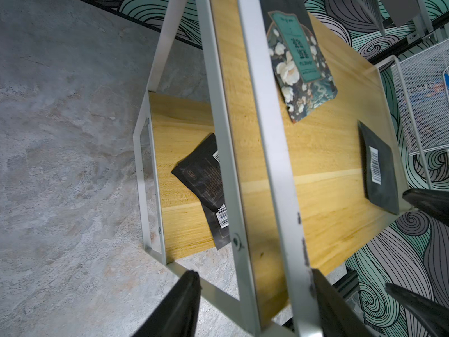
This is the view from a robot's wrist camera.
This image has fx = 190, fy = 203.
Is the teal flowered tea bag at x=299, y=66 right of the gripper or left of it?
1: right
2: left
Answer: 1
find the forward offset of the teal flowered tea bag at x=299, y=66 from the fingertips along the gripper's axis
1: 2.2 inches
2: 3.3 inches
3: 5.0 inches
Answer: 2
Sideways adjustment for the black barcode tea bag at x=378, y=166?
1: right by 5.6 inches
2: left by 5.6 inches
Answer: 1
How far into the scene is the black barcode tea bag at x=378, y=166, counting from the camera?
1: 8.3 inches
2: 4.1 inches
3: 2.0 inches
4: 1.0 inches
Answer: 1
